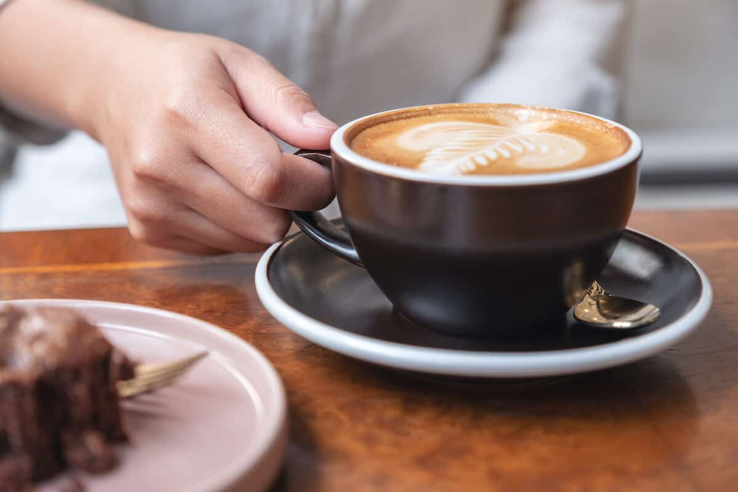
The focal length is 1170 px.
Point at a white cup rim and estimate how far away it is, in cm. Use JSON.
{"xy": [486, 178], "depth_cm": 36.3}
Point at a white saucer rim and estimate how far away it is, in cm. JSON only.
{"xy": [483, 361], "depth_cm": 34.8}
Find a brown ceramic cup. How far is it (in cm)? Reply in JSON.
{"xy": [476, 235], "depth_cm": 36.9}
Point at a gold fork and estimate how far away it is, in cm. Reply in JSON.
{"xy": [156, 376], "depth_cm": 34.9}
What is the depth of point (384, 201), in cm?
38.1
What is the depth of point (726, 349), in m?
0.412
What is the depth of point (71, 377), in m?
0.328
